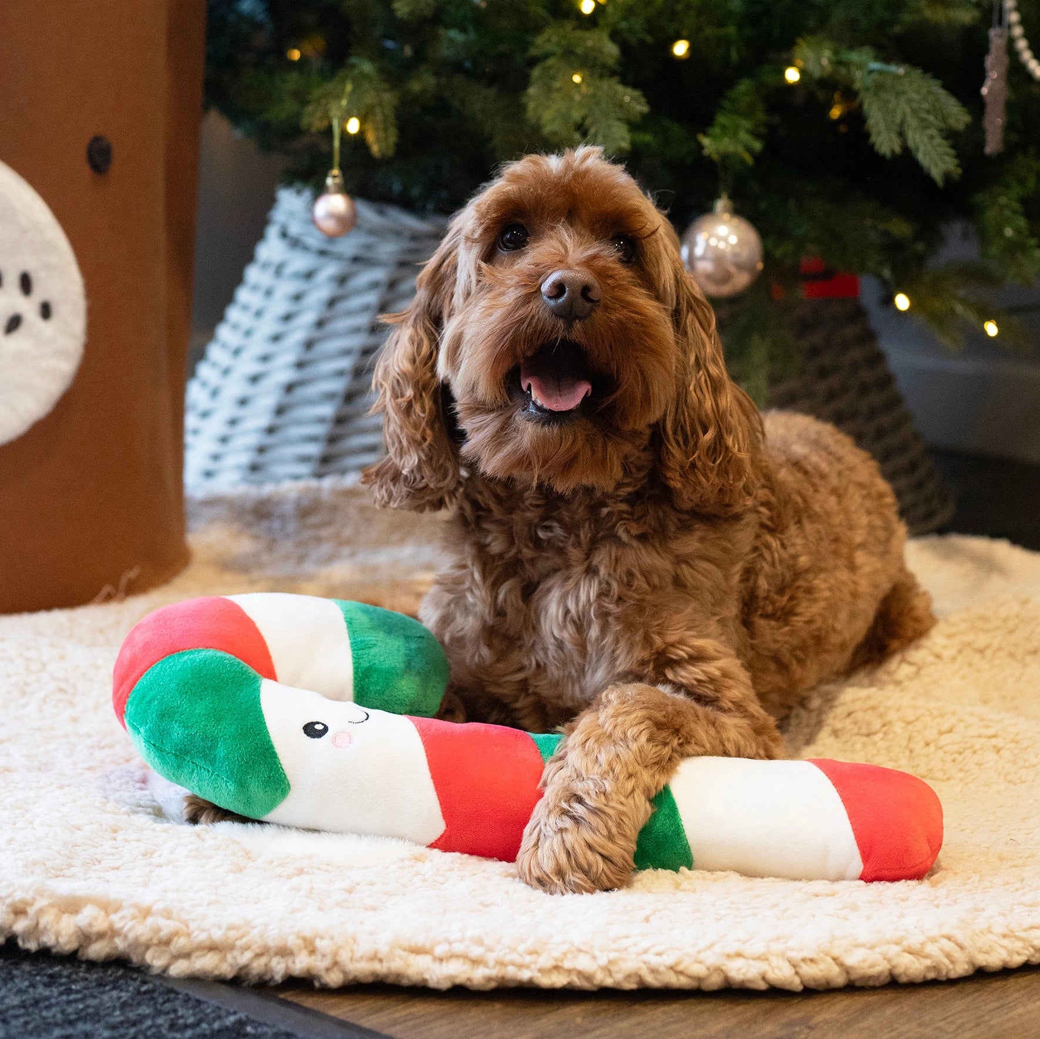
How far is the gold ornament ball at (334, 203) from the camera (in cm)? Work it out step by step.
Endpoints: (334, 169), (334, 237)
Physical size ≈ 14.5 cm
Size in the image = 237 − 169 = 68 px
Focal length ≈ 1180 px
Depth = focal length × physical size / size in the image = 1180 × 14.5 / 68 = 251.6 cm
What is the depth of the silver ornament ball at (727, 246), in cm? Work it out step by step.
Endpoints: (694, 221), (750, 284)
Physical size ≈ 16.8 cm
Size in the image = √((750 − 694)² + (284 − 221)²) = 84 px
Depth = focal length × physical size / size in the image = 1180 × 16.8 / 84 = 236.0 cm
